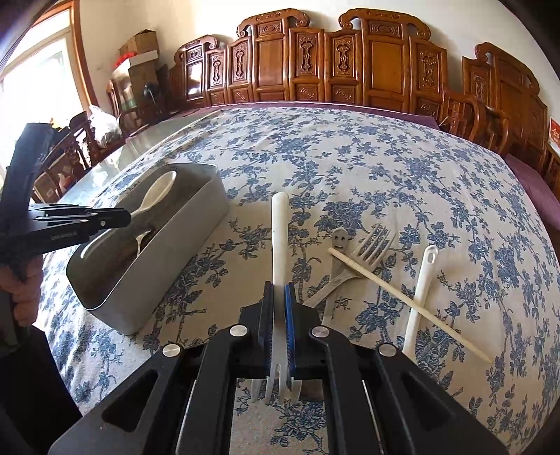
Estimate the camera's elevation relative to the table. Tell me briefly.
It's 0.162 m up.
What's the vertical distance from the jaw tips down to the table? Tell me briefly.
The drop is 0.043 m.
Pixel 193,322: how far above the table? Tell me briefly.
It's 0.000 m up.
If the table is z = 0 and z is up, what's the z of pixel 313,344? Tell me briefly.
It's 0.078 m up.
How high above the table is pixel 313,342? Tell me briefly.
It's 0.078 m up.
